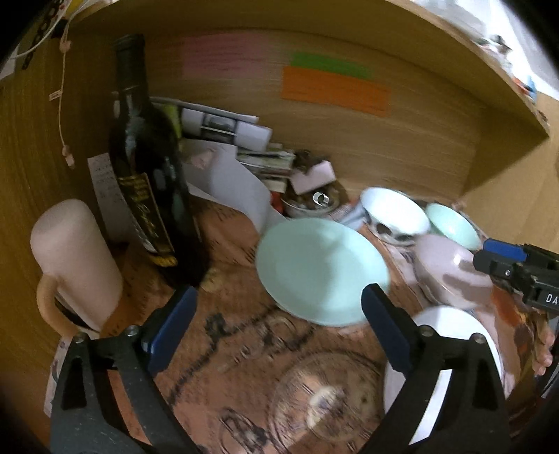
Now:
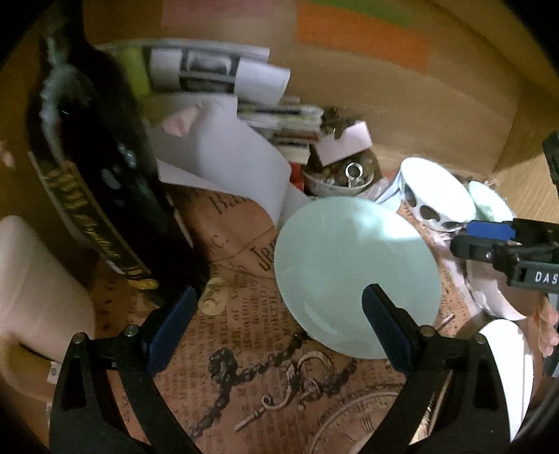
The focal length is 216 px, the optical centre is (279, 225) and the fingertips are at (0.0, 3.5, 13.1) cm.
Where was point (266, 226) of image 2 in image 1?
[252, 233]
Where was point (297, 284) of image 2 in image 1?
[274, 275]
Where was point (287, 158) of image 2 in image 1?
[269, 188]
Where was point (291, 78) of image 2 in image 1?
[273, 132]
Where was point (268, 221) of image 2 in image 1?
[253, 230]
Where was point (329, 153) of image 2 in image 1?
[301, 186]
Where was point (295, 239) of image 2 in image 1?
[273, 245]
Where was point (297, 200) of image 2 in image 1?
[275, 218]
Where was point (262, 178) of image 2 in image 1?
[251, 201]
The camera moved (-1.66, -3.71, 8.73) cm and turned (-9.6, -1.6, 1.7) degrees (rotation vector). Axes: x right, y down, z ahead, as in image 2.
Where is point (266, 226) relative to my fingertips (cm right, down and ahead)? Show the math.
Match in image 1: (252, 233)
Lens distortion: small
Without the rotation = (252, 233) rotated by (9.6, 1.6, -1.7) degrees = (258, 197)
Parallax in y = 197 - 226 = -29 px
Pixels from centre = 197 - 225 = -28 px
Depth = (focal length × move down - pixels from centre × move ahead) / parallax = (216 × (-3.71) - (-28) × 8.73) / (-29) = (-801.36 - (-244.44)) / (-29) = -556.92 / (-29) = 19.2 cm
Right of the camera = (x - centre x) × depth / focal length = (266 - 279) × 19.2 / 216 = -1.2 cm
Down from the camera = (y - centre y) × depth / focal length = (226 - 225) × 19.2 / 216 = 0.1 cm
Offset = (right, down, depth) - fingertips = (-1.2, 0.1, 19.2) - (0.0, 3.5, 13.1) = (-1.2, -3.4, 6.1) cm
Between the fingers? no
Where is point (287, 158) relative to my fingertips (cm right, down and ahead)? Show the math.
Match in image 1: (269, 188)
Lens distortion: small
Without the rotation = (269, 188) rotated by (9.6, 1.6, -1.7) degrees = (273, 150)
Parallax in x = 273 - 287 = -14 px
Pixels from centre = 273 - 279 = -6 px
Depth = (focal length × move right - pixels from centre × move ahead) / parallax = (216 × (-1.66) - (-6) × 8.73) / (-14) = (-358.56 - (-52.38)) / (-14) = -306.18 / (-14) = 21.9 cm
Right of the camera ≈ 0.8 cm
Down from the camera ≈ -7.0 cm
Offset = (right, down, depth) - fingertips = (0.8, -7.0, 21.9) - (0.0, 3.5, 13.1) = (0.8, -10.5, 8.8) cm
Between the fingers? no
